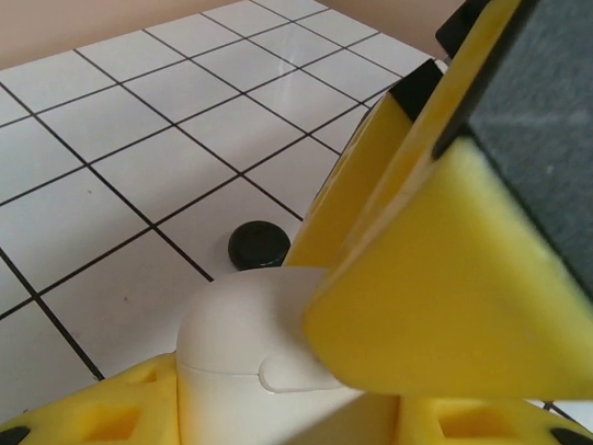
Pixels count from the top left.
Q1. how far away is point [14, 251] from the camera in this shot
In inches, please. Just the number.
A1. 12.4

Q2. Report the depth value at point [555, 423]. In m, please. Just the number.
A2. 0.067

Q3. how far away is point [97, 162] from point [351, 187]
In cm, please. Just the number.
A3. 34.1

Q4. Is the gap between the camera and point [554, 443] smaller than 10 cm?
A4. yes

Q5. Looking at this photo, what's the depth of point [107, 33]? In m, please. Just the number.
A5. 0.556

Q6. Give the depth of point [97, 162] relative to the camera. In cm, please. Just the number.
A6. 39.2

